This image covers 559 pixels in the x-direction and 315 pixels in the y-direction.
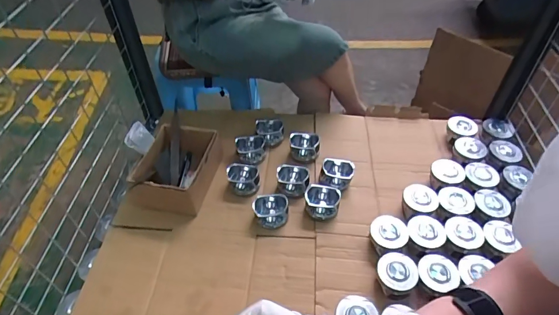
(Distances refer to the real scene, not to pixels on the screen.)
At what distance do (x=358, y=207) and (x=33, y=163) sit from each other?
118.6cm

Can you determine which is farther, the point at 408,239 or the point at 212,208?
the point at 212,208

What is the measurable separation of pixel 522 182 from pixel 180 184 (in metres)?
0.79

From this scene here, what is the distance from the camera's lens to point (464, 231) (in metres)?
0.77

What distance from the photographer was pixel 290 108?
1691 millimetres

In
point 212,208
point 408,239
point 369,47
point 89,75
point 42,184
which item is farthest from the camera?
point 369,47

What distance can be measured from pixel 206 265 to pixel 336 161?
0.37m

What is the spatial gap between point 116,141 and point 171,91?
11.81 inches

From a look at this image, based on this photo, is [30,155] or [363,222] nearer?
[363,222]

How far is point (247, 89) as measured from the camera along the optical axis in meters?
1.15

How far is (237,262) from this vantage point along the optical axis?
2.589ft

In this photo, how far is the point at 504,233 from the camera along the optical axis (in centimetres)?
75.1

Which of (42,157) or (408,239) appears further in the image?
(42,157)

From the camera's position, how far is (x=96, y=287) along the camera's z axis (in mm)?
746

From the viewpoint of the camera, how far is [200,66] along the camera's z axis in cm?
103.4

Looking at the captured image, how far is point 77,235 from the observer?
0.77 meters

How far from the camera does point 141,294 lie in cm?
72.9

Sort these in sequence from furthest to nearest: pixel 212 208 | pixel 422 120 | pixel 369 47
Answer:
1. pixel 369 47
2. pixel 422 120
3. pixel 212 208

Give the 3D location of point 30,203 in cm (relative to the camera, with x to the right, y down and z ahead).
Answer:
(-83.2, 15.4, 126.2)

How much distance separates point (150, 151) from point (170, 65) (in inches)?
14.18

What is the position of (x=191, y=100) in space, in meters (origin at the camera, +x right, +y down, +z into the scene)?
(-0.330, -0.215, 1.428)

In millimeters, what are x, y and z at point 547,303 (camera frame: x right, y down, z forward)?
(240, 131, 340)

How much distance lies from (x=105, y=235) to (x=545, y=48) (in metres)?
1.06
